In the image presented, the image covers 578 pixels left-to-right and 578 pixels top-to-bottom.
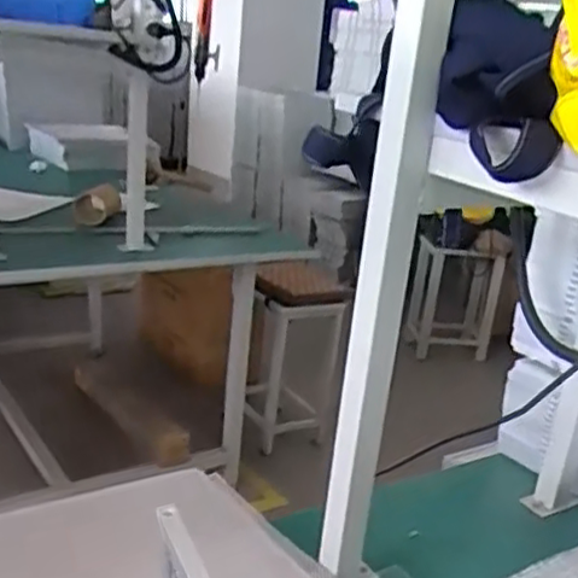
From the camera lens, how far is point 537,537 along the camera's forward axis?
929mm

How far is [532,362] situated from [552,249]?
0.489 feet

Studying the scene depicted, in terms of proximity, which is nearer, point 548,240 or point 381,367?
point 381,367

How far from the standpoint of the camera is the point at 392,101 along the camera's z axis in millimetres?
610

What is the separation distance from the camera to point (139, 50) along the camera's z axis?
1577 mm

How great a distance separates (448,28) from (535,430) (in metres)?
0.546

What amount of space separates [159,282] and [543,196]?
196.0cm

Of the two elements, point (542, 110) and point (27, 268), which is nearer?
point (542, 110)

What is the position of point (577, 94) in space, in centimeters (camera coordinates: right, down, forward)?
(17.9, -12.0, 49.0)

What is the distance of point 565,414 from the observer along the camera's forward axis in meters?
0.907

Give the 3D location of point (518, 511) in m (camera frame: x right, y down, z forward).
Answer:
(0.281, 0.272, 0.928)

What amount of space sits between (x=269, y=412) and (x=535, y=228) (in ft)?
5.160

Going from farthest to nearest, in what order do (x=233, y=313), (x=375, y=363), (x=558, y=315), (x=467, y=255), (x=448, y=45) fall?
(x=467, y=255), (x=233, y=313), (x=558, y=315), (x=375, y=363), (x=448, y=45)

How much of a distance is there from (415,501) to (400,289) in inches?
15.71

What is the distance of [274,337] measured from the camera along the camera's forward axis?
226.5 centimetres

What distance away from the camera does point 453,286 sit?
2.869 m

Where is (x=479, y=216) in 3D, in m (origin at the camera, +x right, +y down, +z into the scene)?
(0.645, -0.243, 2.651)

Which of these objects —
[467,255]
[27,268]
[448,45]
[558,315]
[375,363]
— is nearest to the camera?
[448,45]

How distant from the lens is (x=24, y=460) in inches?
89.94

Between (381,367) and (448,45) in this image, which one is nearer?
(448,45)

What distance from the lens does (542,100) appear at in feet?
1.722

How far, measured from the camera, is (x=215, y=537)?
789 mm

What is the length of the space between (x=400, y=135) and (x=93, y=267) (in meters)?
1.146
